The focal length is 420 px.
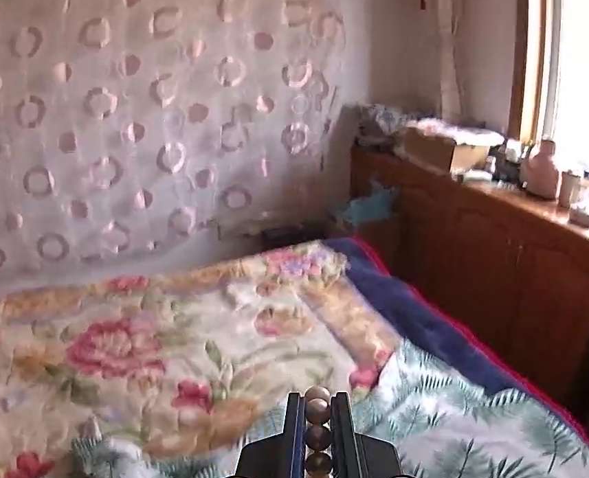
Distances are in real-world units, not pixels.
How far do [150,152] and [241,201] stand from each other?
0.524 metres

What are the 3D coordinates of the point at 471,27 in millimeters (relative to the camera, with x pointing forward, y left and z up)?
(1820, -860, 1108)

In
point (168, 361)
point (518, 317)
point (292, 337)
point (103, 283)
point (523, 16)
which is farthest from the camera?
point (523, 16)

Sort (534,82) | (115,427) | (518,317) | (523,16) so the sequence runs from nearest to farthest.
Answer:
(115,427) → (518,317) → (523,16) → (534,82)

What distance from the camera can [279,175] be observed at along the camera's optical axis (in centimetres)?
212.4

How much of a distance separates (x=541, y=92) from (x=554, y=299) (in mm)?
1046

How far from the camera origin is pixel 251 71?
189.3cm

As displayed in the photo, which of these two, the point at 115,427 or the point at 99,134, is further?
the point at 99,134

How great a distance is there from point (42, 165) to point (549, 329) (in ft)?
7.060

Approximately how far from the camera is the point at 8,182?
1.578 meters

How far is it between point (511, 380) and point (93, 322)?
111.4 cm

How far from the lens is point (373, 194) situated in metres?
1.919

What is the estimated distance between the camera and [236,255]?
2204 millimetres

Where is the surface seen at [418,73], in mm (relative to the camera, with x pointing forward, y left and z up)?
(2089, -648, 912)

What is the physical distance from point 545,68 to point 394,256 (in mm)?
1198

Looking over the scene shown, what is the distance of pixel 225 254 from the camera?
2.177 m

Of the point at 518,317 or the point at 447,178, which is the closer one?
the point at 518,317

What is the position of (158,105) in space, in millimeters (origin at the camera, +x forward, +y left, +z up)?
(1784, 613, 617)

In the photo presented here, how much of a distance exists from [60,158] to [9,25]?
0.685m

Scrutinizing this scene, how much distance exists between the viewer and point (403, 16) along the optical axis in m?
2.081

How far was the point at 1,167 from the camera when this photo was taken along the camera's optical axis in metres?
1.542

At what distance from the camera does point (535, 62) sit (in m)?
1.622

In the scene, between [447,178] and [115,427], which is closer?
[115,427]
